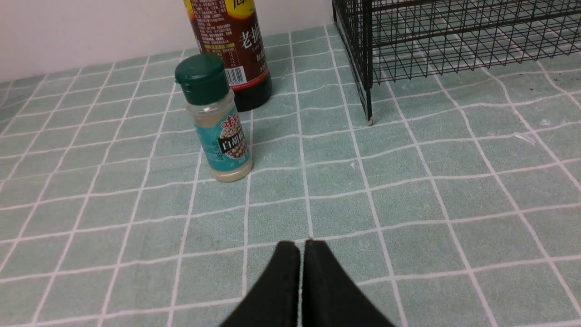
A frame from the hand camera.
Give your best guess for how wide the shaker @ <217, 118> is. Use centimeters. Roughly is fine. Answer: 3 centimeters.
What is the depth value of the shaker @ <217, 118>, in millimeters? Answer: 309 millimeters.
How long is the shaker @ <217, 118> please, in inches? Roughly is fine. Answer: 4 inches.
